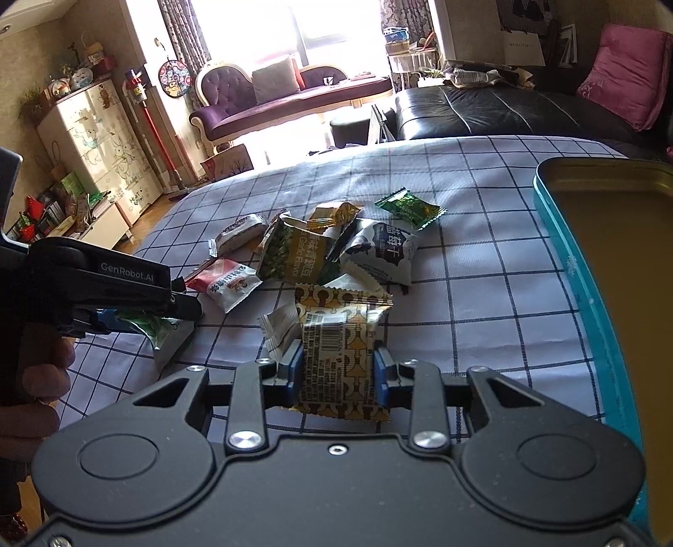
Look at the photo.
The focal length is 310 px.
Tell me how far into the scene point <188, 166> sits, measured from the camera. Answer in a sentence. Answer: The estimated depth of point <188, 166> from the camera is 2296 mm.
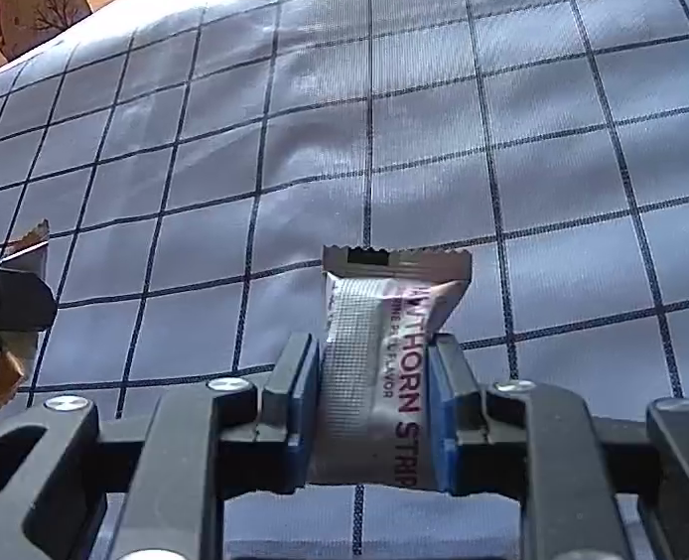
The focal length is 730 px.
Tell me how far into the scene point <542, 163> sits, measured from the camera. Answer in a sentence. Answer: The estimated depth of point <542, 163> from the camera is 223 mm.
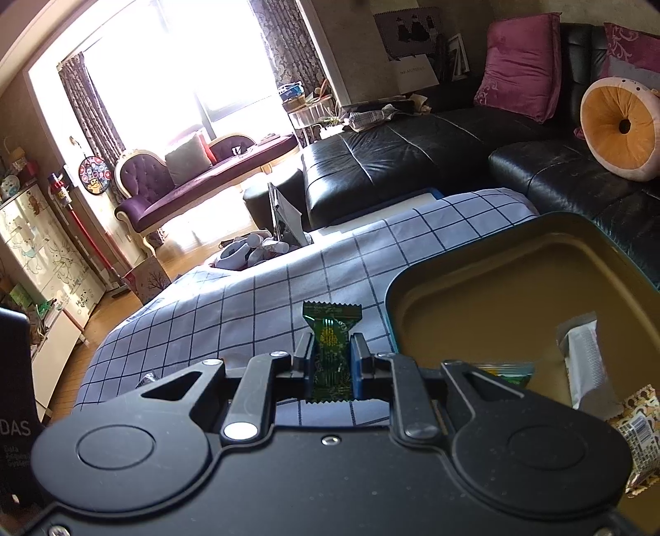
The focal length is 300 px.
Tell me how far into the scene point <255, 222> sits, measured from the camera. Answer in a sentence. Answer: The estimated depth of point <255, 222> from the camera is 1757 mm.
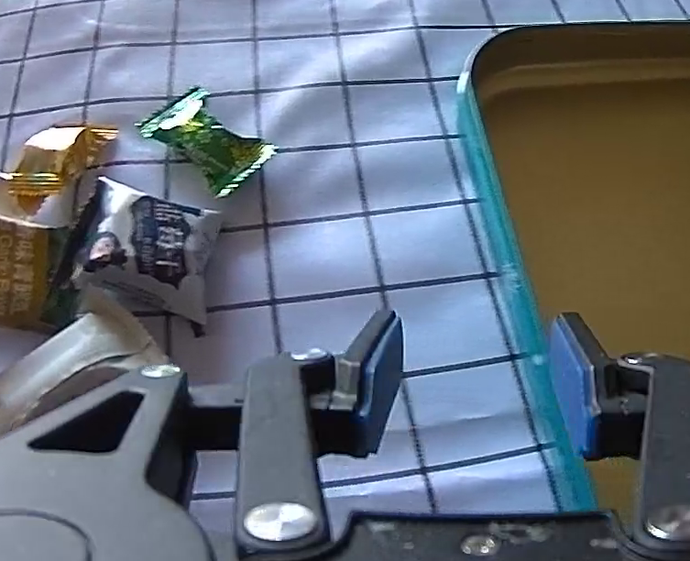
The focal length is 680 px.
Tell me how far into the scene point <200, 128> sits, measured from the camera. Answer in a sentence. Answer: The estimated depth of point <200, 128> from the camera is 274 mm.
